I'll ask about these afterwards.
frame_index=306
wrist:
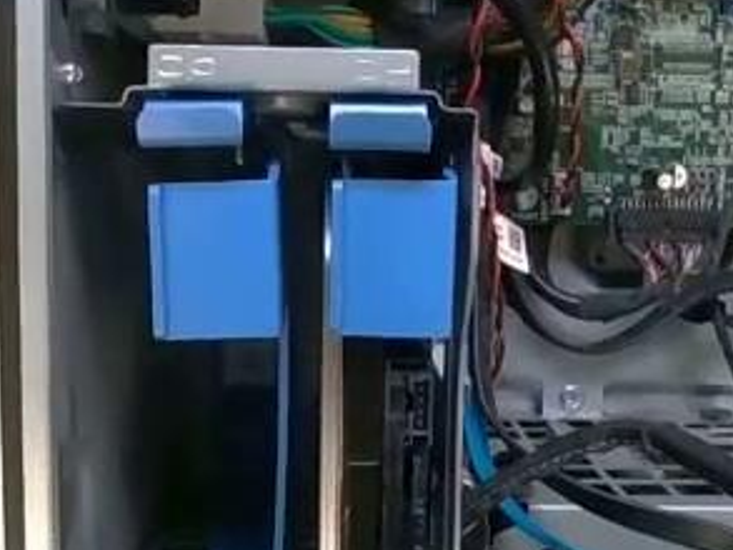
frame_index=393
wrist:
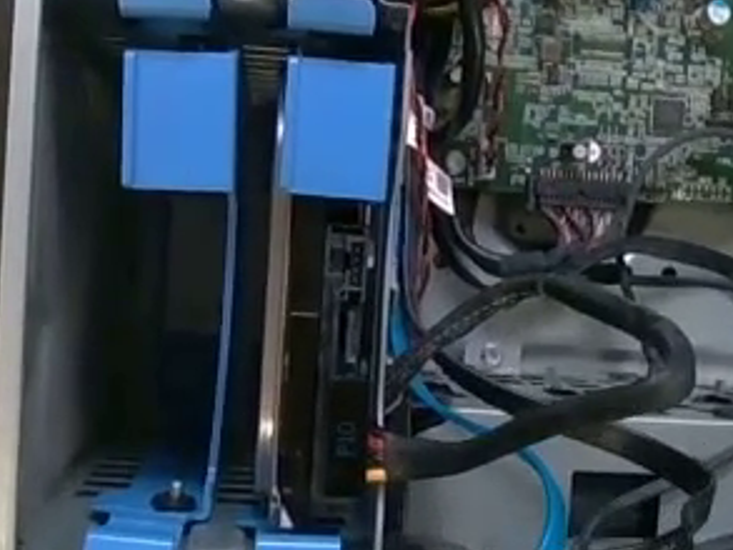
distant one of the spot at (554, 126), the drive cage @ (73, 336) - the spot at (554, 126)
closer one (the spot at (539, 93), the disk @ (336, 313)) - the disk @ (336, 313)
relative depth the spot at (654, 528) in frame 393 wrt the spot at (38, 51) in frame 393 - 8.6cm
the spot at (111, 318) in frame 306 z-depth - 19.6cm
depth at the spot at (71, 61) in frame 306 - 15.7cm
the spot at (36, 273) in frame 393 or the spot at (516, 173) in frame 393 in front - the spot at (36, 273) in frame 393
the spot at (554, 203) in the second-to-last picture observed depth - 30.2cm
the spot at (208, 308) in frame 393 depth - 33.8cm
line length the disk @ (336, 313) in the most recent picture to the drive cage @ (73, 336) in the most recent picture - 7.6cm
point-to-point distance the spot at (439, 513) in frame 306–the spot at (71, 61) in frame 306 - 9.9cm
